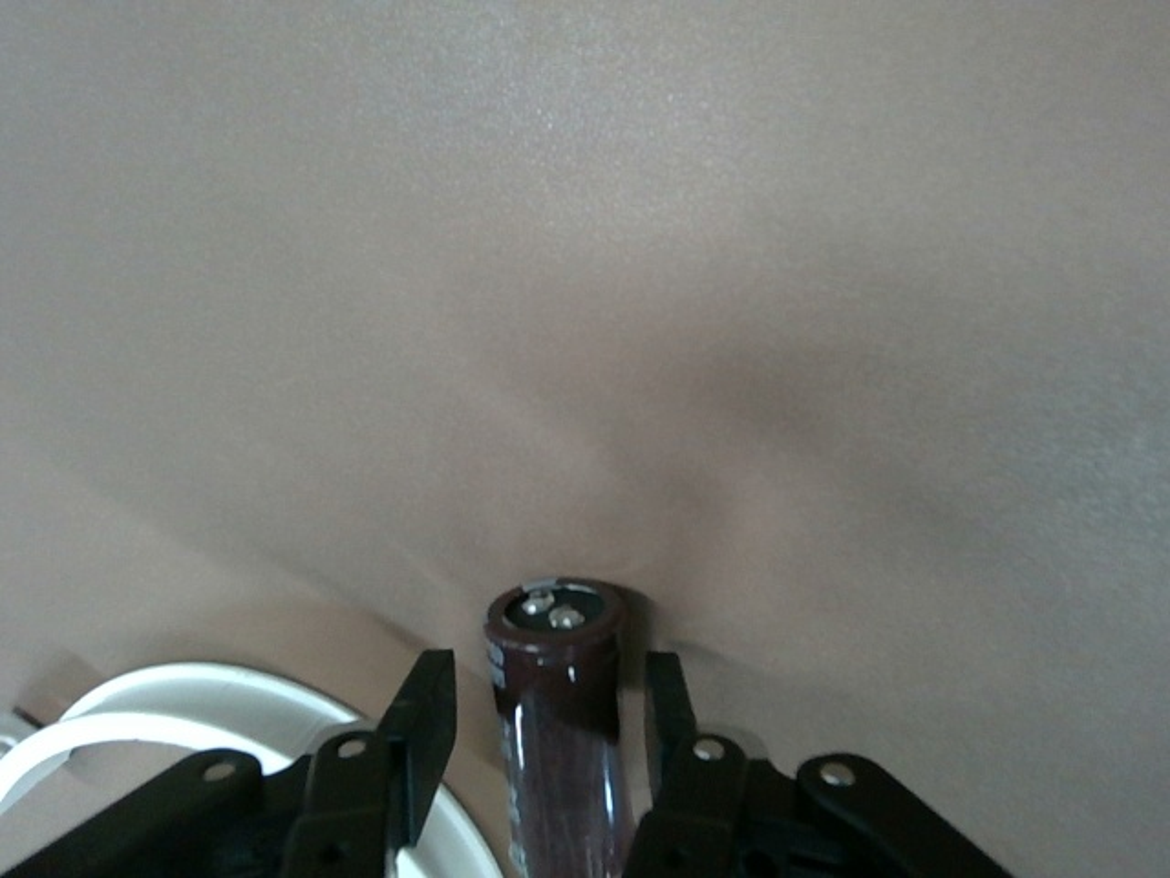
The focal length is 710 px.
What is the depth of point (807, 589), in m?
0.152
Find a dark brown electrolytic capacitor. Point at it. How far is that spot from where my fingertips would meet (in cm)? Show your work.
Where the fingertips would meet: pixel (546, 714), depth ≈ 16.4 cm
Dark brown electrolytic capacitor: pixel (556, 714), depth ≈ 14.0 cm
Ahead = object depth - fingertip depth = 14.0 - 16.4 = -2.4 cm
Right of the fingertips ≈ 0.4 cm
Down from the fingertips ≈ -0.9 cm
Total distance = √(ahead² + right² + down²) = √((-2.4)² + 0.4² + (-0.9)²) = 2.6 cm
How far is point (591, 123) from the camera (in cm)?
13.6
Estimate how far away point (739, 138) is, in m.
0.131
